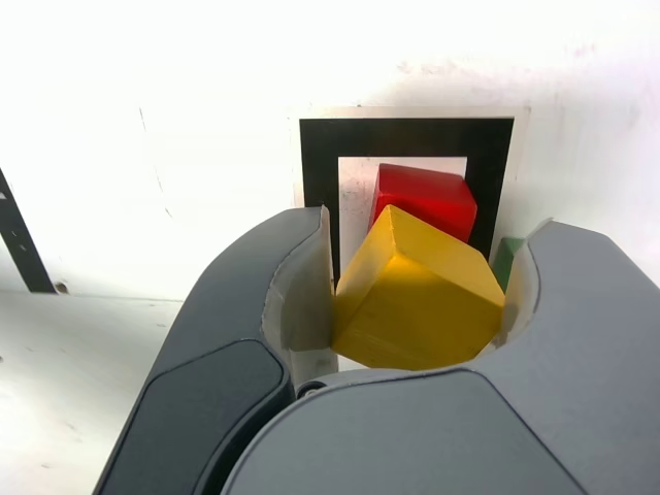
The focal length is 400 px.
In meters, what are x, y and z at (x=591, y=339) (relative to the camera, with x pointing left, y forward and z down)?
(-0.043, 0.064, 0.015)

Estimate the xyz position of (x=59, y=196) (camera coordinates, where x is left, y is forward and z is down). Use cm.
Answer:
(15.2, 22.6, -2.9)

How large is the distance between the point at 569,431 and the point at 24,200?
27.7 centimetres

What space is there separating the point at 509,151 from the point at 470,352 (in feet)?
0.365

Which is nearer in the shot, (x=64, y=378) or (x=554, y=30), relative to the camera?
(x=554, y=30)

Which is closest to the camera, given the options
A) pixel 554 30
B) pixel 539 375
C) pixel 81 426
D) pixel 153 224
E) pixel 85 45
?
pixel 539 375

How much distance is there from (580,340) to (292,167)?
0.522ft

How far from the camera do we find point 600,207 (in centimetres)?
19.3

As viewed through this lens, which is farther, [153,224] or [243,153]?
[153,224]

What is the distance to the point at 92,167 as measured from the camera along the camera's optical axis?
0.705 ft

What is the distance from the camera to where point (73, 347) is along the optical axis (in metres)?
0.285

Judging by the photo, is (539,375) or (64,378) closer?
(539,375)

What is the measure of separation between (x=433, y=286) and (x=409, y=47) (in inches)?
4.44

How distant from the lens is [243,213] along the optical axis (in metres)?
0.218

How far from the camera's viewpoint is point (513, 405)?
0.056m

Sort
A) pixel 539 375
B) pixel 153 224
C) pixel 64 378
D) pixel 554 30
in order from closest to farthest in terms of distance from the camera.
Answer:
pixel 539 375
pixel 554 30
pixel 153 224
pixel 64 378

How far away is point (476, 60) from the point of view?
0.556ft

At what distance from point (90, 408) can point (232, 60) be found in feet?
0.959

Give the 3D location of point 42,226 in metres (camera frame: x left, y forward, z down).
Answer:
(0.169, 0.237, -0.013)

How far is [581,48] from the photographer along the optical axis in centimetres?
16.3

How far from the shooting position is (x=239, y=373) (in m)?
0.069

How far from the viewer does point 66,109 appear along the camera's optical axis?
201 mm

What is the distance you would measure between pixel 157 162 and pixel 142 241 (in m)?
0.052
